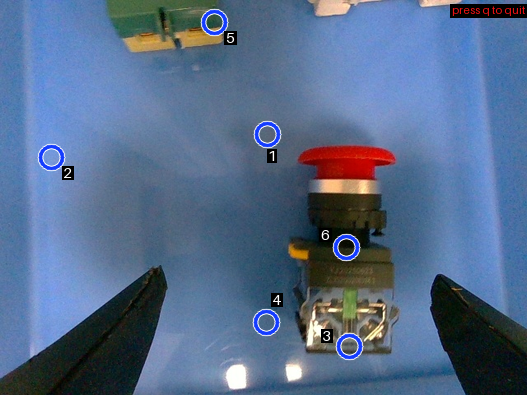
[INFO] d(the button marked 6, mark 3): 4 cm
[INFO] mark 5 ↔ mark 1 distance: 6 cm
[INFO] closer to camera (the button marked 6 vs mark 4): the button marked 6
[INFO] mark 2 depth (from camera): 16 cm
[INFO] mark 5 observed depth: 14 cm
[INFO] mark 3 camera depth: 12 cm
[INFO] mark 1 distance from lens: 16 cm
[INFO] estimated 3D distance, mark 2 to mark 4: 13 cm
